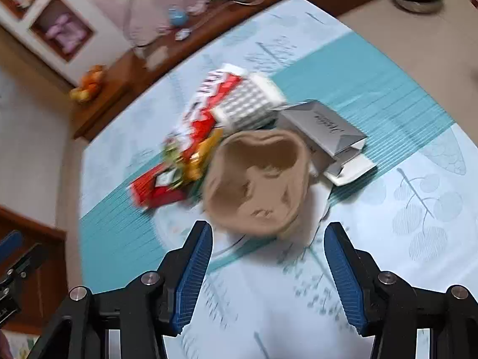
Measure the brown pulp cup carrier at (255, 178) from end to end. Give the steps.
Real span ≈ 9.9 cm
Endpoints: (250, 234), (261, 130)
Span in the image = √((261 − 250)² + (234 − 130)²) = 105 px
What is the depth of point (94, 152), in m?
0.54
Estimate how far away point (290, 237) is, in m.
0.27
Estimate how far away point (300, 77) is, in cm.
36.6
